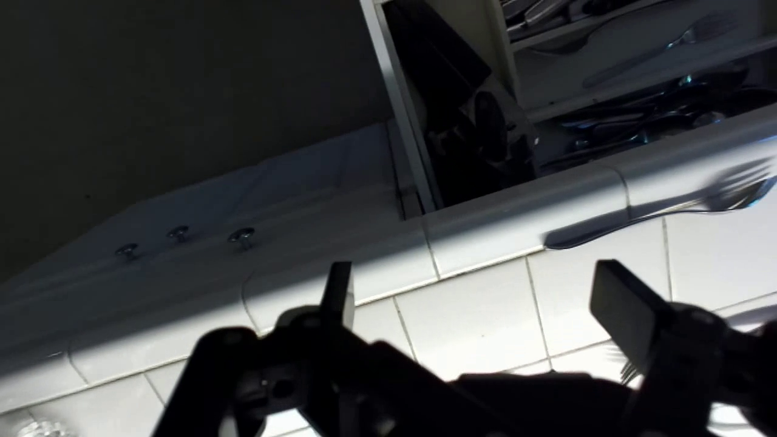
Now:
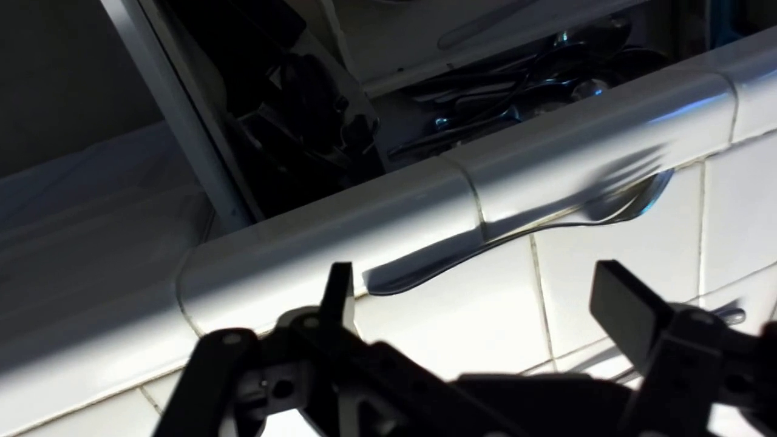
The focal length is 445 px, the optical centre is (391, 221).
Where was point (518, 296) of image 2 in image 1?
[650, 263]
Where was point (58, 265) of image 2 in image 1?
[310, 229]
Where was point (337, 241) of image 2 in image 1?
[530, 211]
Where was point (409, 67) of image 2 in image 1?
[560, 101]
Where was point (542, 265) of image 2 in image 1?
[670, 242]
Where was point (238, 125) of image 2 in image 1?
[436, 140]
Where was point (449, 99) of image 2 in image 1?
[589, 126]
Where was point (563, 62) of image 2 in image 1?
[687, 98]
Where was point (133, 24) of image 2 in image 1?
[392, 73]
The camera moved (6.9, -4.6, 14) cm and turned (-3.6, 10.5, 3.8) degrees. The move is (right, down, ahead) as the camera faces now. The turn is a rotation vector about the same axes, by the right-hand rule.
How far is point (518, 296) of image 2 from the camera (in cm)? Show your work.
Match in image 1: (650, 263)
Lens distortion: small
Corrected for the turn = (650, 263) rotated by (3.6, -10.5, -3.8) degrees = (551, 219)
Shift in y = 219 - 296 = -77 px
Pixels from centre = 219 - 221 = -2 px
Depth = (focal length · move down - pixels from centre · move ahead) / shift = (445 · (-4.6) - (-2) · 14) / (-77) = (-2047 - (-28)) / (-77) = -2019 / (-77) = 26.2 cm
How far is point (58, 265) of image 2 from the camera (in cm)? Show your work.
Match in image 1: (310, 229)
Lens distortion: small
Corrected for the turn = (310, 229) rotated by (3.6, -10.5, -3.8) degrees = (222, 209)
Shift in x = 222 - 58 = 164 px
Pixels from centre = 222 - 391 = -169 px
Depth = (focal length · move right - pixels from centre · move ahead) / shift = (445 · 6.9 - (-169) · 14) / 164 = (3070.5 - (-2366)) / 164 = 5436.5 / 164 = 33.1 cm
